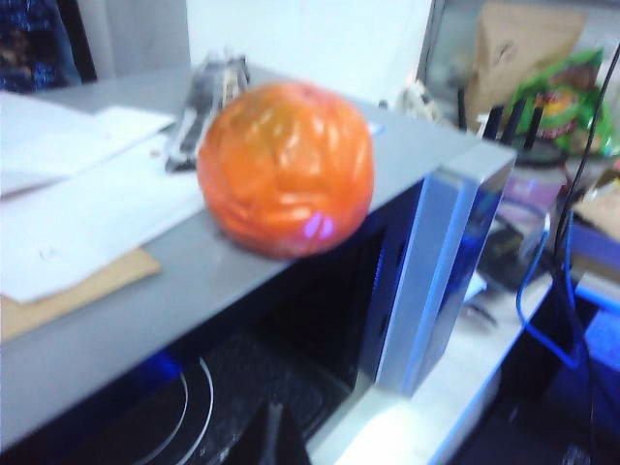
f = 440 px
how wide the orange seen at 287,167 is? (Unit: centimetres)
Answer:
Something like 7.4 centimetres.
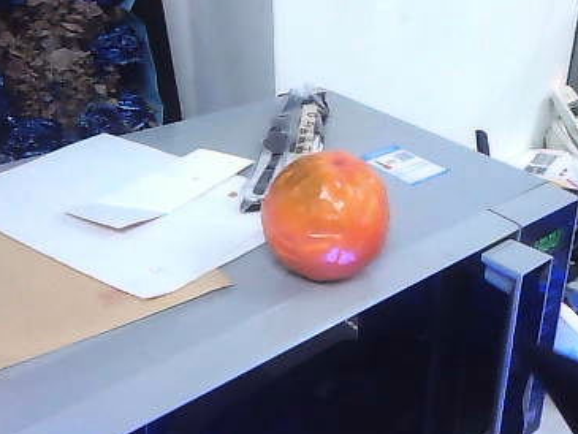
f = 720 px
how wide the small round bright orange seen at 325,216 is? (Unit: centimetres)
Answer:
Something like 7.8 centimetres.
